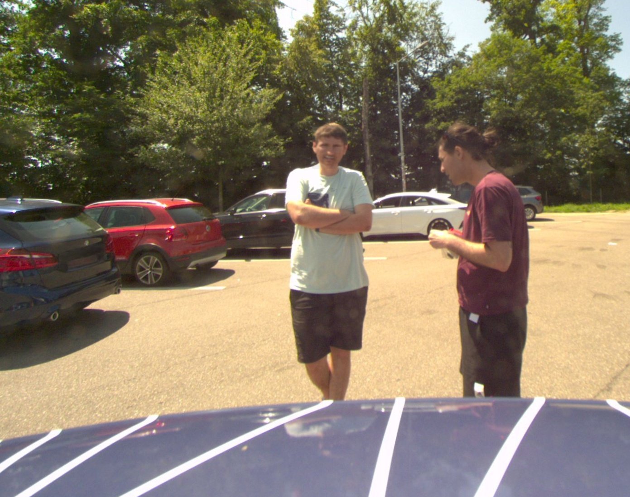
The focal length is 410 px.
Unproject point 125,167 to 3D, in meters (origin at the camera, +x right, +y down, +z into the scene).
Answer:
(-8.87, -4.13, 22.36)

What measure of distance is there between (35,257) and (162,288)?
270cm

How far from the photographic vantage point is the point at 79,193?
74.1 feet

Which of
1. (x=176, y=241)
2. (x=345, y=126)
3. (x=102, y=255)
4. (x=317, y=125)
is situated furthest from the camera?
(x=345, y=126)

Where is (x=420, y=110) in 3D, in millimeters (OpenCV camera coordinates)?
(7448, -9493, 26658)

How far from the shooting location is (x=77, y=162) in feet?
70.2

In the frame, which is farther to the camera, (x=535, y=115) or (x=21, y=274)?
(x=535, y=115)

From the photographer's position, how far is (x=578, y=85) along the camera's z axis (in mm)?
24749

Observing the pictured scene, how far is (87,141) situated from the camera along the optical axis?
2376cm

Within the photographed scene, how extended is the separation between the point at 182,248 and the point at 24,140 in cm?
1120

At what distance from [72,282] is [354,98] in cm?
2596

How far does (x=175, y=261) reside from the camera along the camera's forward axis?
7588mm

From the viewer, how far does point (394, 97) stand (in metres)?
26.9

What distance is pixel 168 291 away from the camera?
7.99 m

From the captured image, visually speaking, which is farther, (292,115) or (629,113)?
(629,113)

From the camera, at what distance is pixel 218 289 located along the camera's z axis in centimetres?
788

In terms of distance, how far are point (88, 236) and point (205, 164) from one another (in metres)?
12.1

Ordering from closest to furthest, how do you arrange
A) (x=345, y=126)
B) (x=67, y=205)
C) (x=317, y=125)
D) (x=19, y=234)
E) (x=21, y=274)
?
(x=21, y=274) < (x=19, y=234) < (x=67, y=205) < (x=317, y=125) < (x=345, y=126)

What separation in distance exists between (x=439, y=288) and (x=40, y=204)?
23744 mm

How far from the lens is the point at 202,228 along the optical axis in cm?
809

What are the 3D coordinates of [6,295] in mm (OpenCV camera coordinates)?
(-2836, 392, 4781)

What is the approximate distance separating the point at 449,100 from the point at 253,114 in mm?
13494

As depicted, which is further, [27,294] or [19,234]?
[19,234]
